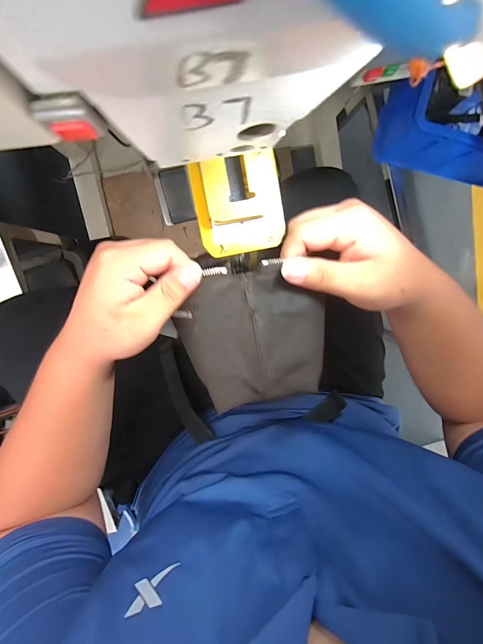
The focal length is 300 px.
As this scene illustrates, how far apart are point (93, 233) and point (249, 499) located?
2.851 ft

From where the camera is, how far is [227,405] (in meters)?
0.245

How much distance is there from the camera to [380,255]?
0.730 feet

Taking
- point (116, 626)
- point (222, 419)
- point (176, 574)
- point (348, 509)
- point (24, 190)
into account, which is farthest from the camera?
point (24, 190)

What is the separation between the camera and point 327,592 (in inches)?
8.15

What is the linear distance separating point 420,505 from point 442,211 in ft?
4.222

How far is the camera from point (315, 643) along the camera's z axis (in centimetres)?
19.2

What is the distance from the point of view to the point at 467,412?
13.16 inches

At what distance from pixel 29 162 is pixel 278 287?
3.739 ft

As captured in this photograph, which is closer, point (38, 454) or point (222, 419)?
point (38, 454)

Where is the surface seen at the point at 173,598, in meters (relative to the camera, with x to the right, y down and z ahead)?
(-0.048, 0.193, 0.217)

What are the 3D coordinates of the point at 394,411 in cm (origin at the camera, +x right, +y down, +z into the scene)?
(23.6, 13.7, 47.4)

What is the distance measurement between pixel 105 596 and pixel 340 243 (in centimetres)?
31.2

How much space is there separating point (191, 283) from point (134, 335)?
0.059 m

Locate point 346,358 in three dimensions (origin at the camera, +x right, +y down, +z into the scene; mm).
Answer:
(143, 49, 413)

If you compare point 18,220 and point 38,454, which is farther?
point 18,220

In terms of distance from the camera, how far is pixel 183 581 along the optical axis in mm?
226

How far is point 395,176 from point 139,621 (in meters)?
0.978

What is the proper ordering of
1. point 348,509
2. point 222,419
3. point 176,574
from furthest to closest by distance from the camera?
1. point 222,419
2. point 348,509
3. point 176,574

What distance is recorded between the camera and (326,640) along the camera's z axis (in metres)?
0.192

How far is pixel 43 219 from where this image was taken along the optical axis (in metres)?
1.069

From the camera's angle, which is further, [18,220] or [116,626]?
[18,220]

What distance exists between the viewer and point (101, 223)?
0.899 meters
